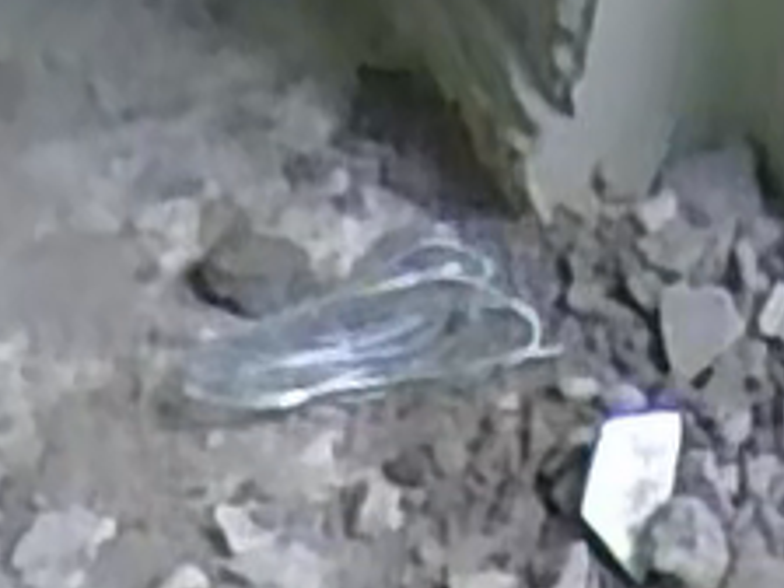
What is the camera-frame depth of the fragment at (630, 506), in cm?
78.1
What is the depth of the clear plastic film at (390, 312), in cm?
84.6
